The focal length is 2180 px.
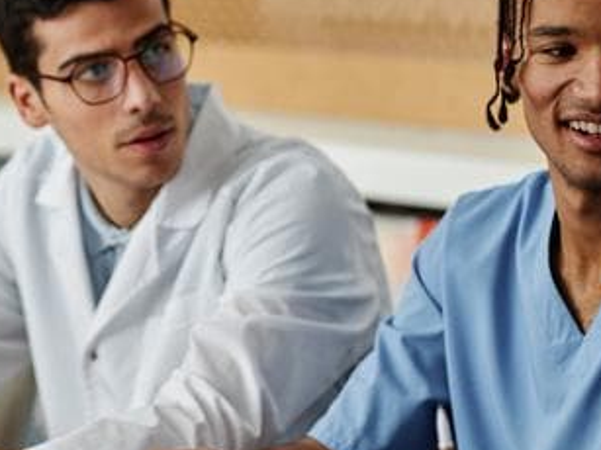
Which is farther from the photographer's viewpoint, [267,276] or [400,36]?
[400,36]

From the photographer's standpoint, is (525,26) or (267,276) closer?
(525,26)

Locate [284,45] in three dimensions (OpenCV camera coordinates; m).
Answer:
(-0.03, -0.35, 4.25)

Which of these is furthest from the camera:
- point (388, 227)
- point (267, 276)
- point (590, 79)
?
point (388, 227)

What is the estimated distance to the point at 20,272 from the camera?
9.38 feet

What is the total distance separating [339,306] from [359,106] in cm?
154

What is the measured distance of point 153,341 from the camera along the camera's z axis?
108 inches

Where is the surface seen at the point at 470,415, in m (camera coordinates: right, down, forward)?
(0.18, 0.20, 2.30)

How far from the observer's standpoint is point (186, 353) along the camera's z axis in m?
2.64

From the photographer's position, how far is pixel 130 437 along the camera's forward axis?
2.31m

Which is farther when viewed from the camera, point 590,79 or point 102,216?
point 102,216

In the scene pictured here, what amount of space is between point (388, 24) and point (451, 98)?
0.20 meters

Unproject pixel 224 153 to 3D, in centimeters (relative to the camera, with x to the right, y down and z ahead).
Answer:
(-10, -9, 274)

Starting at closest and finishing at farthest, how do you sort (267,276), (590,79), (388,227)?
(590,79), (267,276), (388,227)

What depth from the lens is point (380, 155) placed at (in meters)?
3.67

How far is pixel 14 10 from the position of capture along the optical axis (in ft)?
8.90

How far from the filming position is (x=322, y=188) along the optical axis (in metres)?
2.65

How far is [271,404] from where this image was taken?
2.48 metres

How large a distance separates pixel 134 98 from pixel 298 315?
1.09 ft

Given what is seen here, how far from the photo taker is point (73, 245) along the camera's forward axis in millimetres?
2802

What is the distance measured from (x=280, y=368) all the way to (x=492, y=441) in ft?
1.09

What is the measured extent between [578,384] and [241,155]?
2.41ft

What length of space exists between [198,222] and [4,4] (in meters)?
0.37
